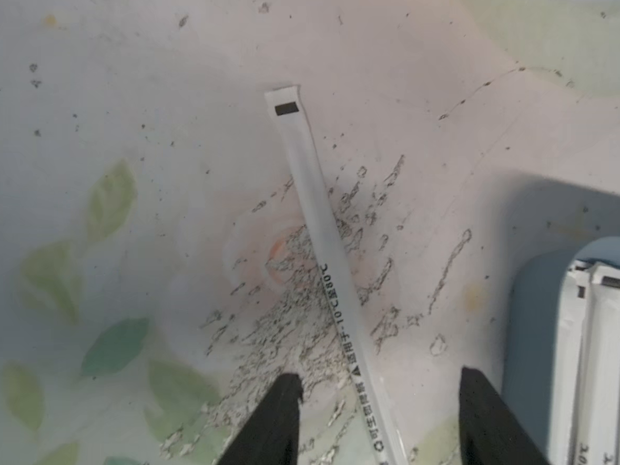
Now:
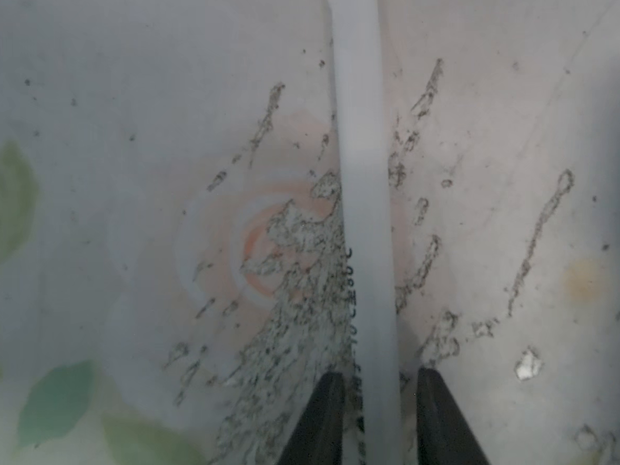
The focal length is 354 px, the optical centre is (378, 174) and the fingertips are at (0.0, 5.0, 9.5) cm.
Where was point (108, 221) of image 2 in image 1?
[181, 223]
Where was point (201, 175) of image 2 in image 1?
[249, 202]
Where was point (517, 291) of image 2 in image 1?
[435, 298]
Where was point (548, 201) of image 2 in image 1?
[457, 246]
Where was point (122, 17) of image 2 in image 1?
[215, 98]
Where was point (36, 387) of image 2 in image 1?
[103, 334]
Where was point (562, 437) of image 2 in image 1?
[455, 395]
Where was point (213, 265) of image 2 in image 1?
[248, 261]
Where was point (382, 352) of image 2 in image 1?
[355, 328]
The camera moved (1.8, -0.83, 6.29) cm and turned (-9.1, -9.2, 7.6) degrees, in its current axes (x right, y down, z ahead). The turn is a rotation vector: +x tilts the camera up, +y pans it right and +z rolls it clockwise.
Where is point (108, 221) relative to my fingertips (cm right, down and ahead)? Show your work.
In image 1: (181, 223)
Lens distortion: small
Without the rotation = (181, 223) rotated by (9.1, 9.2, -7.6) degrees = (256, 185)
Shift in x = 256 - 108 = 148 px
Pixels from centre = 256 - 378 = -122 px
Depth = (focal length * move right - pixels from centre * move ahead) / shift = (354 * 1.8 - (-122) * 6.29) / 148 = (637.2 - (-767.38)) / 148 = 1404.58 / 148 = 9.5 cm
Right of the camera: about -7.2 cm
Down from the camera: about 1.1 cm
Offset = (right, down, depth) - fingertips = (-7.2, 1.1, 9.5) - (0.0, 5.0, 9.5) = (-7.2, -3.9, 0.0) cm
If I closed now, would that point be between the fingertips? no
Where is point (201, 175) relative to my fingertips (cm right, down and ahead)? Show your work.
In image 1: (249, 202)
Lens distortion: small
Without the rotation = (249, 202) rotated by (9.1, 9.2, -7.6) degrees = (311, 158)
Shift in x = 311 - 201 = 110 px
Pixels from centre = 311 - 378 = -67 px
Depth = (focal length * move right - pixels from centre * move ahead) / shift = (354 * 1.8 - (-67) * 6.29) / 110 = (637.2 - (-421.43)) / 110 = 1058.63 / 110 = 9.6 cm
Right of the camera = (x - centre x) * depth / focal length = (201 - 378) * 9.6 / 354 = -4.8 cm
Down from the camera = (y - centre y) * depth / focal length = (175 - 174) * 9.6 / 354 = 0.0 cm
Offset = (right, down, depth) - fingertips = (-4.8, 0.0, 9.6) - (0.0, 5.0, 9.5) = (-4.8, -5.0, 0.1) cm
If I closed now, would that point be between the fingertips? no
